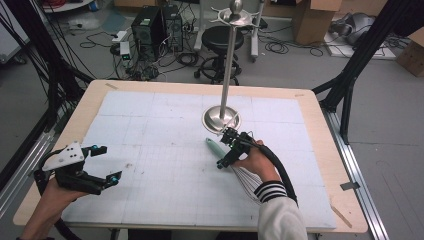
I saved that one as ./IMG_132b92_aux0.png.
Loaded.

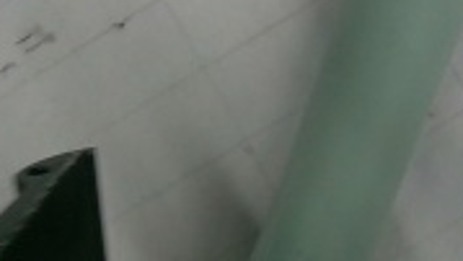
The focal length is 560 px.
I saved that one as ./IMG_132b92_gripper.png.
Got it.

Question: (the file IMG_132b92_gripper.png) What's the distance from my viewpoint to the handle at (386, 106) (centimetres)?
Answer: about 10.3 centimeters

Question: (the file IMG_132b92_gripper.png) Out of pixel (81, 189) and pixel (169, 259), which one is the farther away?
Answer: pixel (169, 259)

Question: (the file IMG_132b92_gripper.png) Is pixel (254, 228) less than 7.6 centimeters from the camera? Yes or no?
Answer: no

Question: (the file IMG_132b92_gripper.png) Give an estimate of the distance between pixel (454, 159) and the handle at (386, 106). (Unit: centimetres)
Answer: about 2.6 centimeters

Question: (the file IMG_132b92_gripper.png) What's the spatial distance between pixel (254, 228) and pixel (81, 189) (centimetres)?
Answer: about 4.3 centimeters

